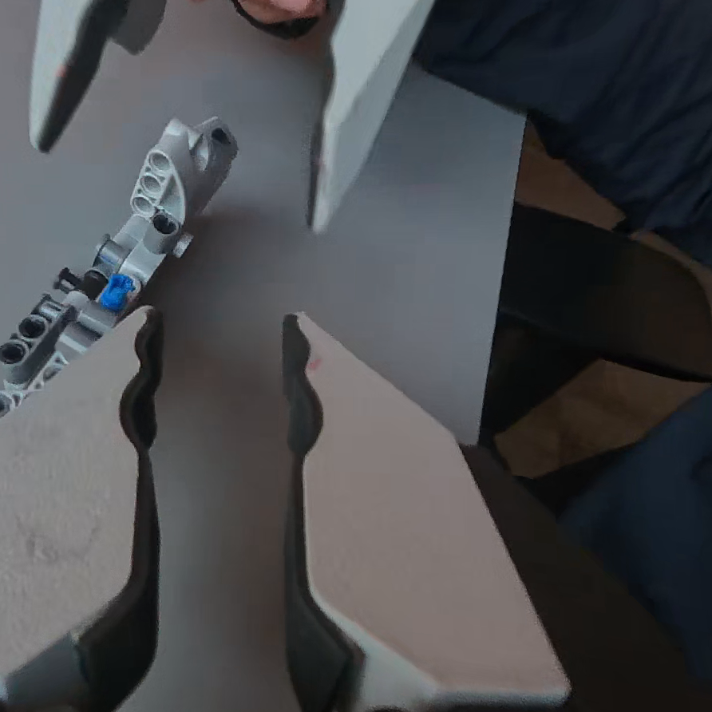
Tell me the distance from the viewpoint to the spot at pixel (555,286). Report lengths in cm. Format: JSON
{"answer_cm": 41.2}
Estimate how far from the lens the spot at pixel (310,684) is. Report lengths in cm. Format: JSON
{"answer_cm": 7.6}
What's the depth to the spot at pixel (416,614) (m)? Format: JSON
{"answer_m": 0.072}
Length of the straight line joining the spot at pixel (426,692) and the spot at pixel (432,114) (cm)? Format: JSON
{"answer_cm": 28.7}
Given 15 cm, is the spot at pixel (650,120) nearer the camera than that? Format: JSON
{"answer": false}
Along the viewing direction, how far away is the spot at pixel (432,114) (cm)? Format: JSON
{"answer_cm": 31.2}
